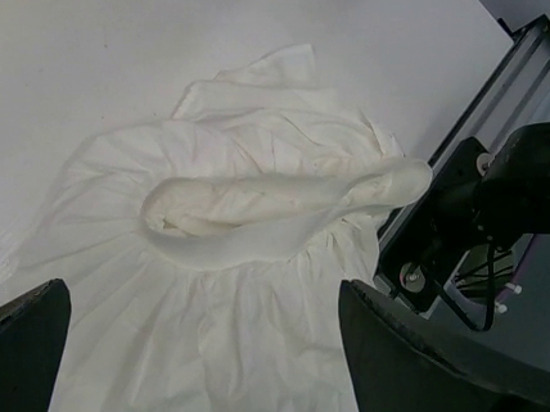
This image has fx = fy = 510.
- estimated depth of pixel 98,360: 33 centimeters
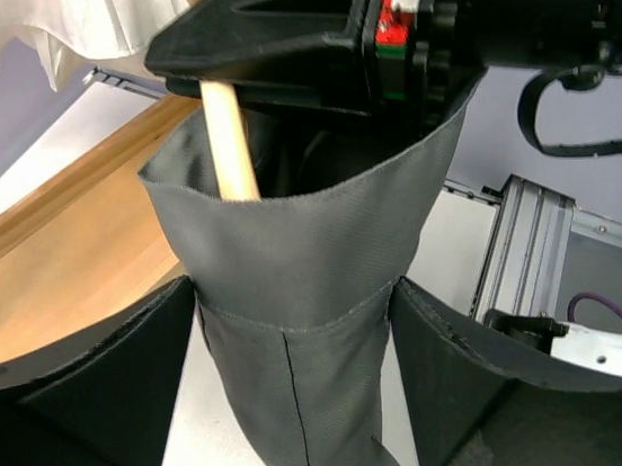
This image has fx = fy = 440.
- estimated depth of pixel 406,168: 11 centimeters
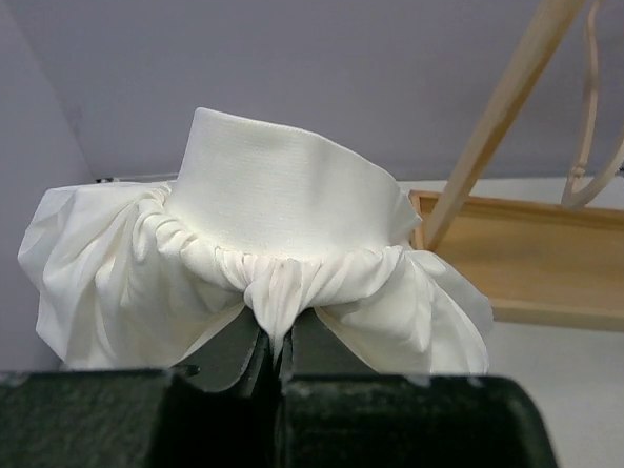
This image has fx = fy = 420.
- estimated depth of pixel 428,16: 63 centimeters
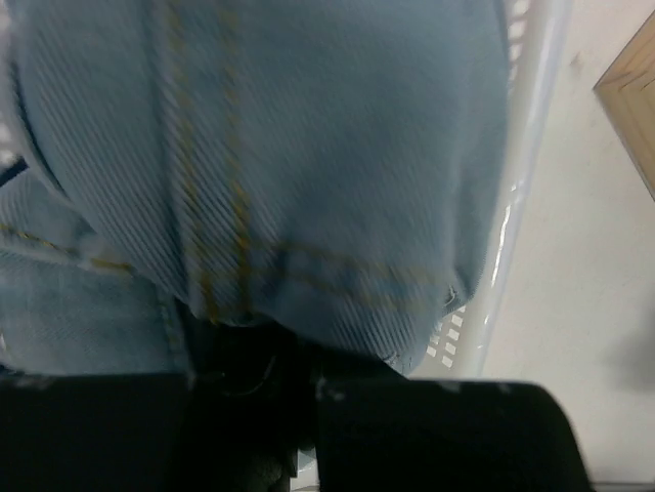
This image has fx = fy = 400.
- estimated depth of pixel 382,48: 9 centimeters
